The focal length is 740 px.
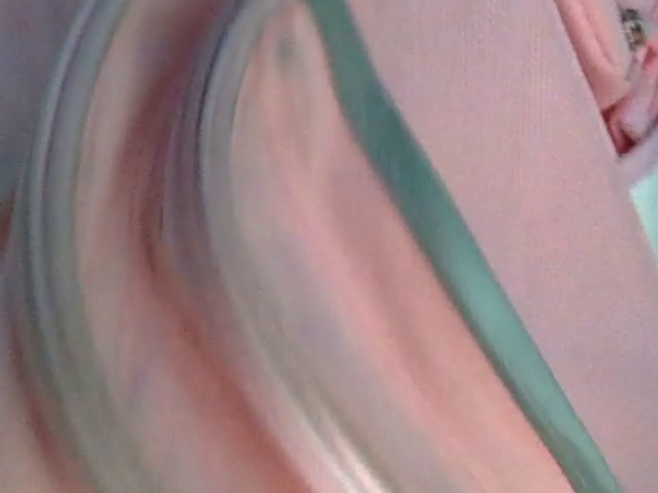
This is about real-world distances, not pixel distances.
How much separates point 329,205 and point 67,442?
0.211ft

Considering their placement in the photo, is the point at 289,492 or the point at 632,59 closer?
the point at 289,492

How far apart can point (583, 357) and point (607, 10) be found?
0.357 feet

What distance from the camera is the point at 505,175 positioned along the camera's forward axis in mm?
185

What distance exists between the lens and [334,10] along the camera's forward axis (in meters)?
0.147

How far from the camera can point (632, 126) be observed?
0.831 ft

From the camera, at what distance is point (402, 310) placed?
0.148m

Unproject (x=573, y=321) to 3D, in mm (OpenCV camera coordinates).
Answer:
(66, 20, 201)

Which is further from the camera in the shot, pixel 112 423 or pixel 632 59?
pixel 632 59

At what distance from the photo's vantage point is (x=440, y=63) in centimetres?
17.0

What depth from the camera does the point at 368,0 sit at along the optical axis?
15.5 centimetres

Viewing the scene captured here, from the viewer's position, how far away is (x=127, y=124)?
136 mm

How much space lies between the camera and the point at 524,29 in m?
0.192

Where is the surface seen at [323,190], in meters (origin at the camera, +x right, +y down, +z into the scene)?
(-0.001, -0.010, 0.141)

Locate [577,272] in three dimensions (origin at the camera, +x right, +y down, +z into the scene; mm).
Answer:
(68, 7, 203)

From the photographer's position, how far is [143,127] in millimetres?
137

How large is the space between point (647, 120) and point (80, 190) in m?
0.206

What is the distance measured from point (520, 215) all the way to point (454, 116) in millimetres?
33

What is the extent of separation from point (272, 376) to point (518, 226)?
0.087 m

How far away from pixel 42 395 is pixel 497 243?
109 mm
